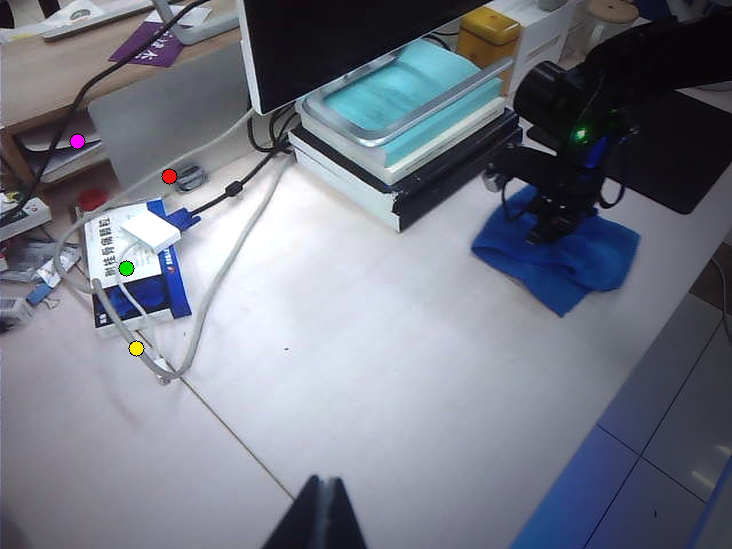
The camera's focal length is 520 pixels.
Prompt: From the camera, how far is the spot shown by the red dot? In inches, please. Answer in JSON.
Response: {"estimate_in": 28.3}

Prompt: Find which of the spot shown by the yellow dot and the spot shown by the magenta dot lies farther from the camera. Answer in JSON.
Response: {"estimate": "spot shown by the magenta dot"}

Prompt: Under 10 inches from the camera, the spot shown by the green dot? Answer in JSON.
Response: {"estimate": false}

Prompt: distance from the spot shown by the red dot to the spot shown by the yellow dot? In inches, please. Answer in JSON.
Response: {"estimate_in": 11.1}

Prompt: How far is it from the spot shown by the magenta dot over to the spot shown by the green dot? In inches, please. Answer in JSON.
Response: {"estimate_in": 7.3}

